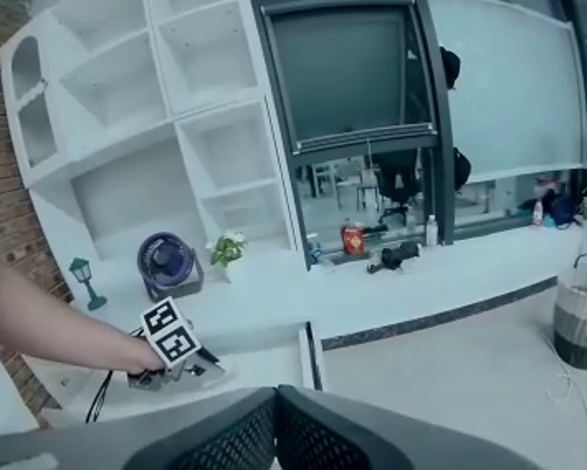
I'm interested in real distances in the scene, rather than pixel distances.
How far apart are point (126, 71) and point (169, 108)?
38.8 cm

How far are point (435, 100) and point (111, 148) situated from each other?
1.542m

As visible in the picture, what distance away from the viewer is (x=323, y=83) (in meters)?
1.258

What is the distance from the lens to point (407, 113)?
4.392ft

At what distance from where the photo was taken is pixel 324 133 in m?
1.333

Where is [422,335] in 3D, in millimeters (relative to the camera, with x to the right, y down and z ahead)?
(746, 555, 1271)

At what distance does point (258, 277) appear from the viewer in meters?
0.702

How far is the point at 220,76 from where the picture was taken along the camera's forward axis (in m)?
0.868

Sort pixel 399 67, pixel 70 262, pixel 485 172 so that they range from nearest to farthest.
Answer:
pixel 70 262 → pixel 399 67 → pixel 485 172

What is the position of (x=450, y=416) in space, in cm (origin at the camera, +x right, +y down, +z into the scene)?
(67.2, 73.2, 78.6)

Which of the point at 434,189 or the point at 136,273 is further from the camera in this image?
the point at 434,189

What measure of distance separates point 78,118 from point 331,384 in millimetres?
1592

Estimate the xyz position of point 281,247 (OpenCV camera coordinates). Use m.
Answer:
(-0.041, 0.043, 0.877)

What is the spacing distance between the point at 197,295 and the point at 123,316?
24.5 cm

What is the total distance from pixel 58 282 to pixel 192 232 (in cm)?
68.6

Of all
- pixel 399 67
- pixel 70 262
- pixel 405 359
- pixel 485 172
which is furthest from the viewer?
pixel 485 172

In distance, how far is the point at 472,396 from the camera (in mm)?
839

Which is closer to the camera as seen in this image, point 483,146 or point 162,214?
point 162,214

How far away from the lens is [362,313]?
4.070 ft

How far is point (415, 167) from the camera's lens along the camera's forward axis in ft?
4.759

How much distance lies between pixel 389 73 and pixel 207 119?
1105mm

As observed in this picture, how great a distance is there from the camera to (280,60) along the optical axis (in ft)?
3.911
